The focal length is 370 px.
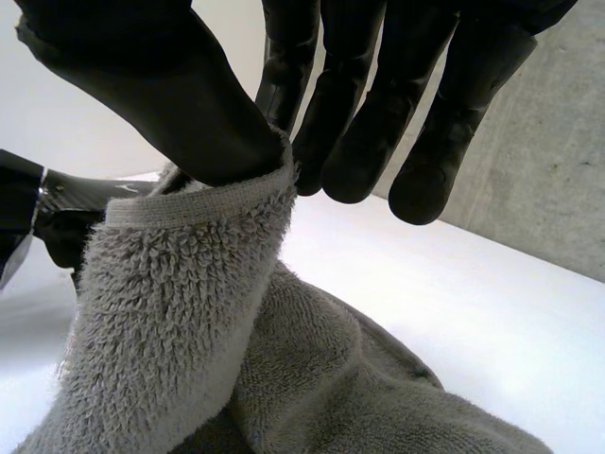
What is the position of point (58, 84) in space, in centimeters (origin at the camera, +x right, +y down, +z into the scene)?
(-41.1, -23.8, 62.9)

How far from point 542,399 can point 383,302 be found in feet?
0.591

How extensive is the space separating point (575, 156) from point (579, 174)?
0.029 m

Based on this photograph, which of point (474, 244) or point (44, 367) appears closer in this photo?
point (44, 367)

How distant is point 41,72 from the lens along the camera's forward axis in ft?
1.990

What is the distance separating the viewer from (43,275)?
18.01 inches

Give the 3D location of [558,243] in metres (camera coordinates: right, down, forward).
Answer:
(0.425, 0.032, 0.605)

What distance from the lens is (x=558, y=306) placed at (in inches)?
19.59

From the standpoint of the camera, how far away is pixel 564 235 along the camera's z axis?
1.958ft

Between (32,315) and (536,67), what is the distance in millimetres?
756

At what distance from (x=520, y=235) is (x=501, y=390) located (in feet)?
1.208

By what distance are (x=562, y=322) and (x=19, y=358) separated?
612 mm

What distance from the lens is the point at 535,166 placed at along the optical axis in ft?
1.969

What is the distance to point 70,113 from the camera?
25.89 inches

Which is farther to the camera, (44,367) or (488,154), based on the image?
(488,154)

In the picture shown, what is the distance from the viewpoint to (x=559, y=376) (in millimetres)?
380

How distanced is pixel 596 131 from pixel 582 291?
23.5 cm

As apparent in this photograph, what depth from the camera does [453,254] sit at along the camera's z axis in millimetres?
598

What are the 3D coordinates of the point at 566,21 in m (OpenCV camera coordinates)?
(0.385, -0.292, 0.532)

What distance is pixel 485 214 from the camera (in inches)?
26.45
